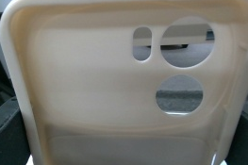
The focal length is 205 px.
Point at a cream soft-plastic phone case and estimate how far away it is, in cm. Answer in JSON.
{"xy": [131, 93], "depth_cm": 7.3}
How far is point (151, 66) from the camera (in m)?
0.07
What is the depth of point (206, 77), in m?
0.07
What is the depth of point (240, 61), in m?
0.06
